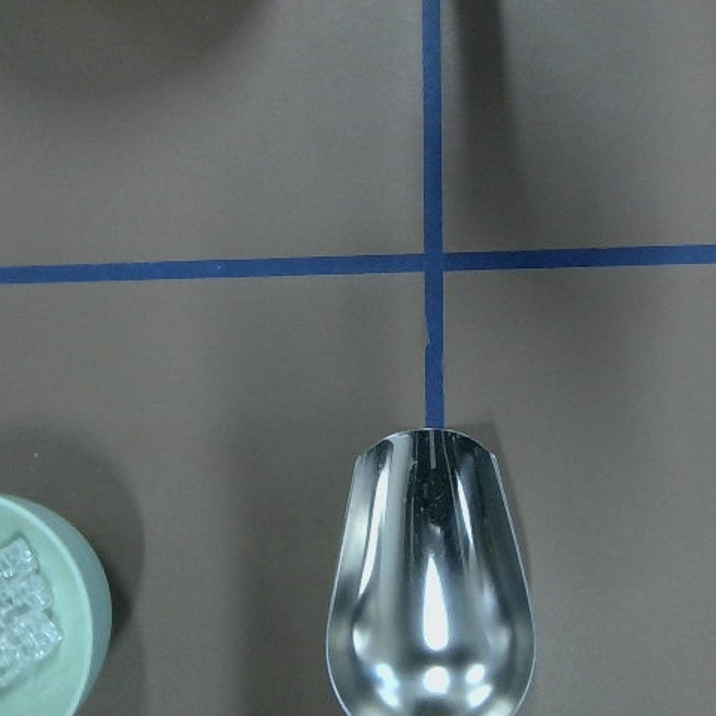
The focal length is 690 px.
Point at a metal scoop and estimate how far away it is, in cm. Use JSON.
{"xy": [430, 583], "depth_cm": 33.4}
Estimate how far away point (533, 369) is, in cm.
36.5
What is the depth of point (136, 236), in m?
0.386
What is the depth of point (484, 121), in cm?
37.5
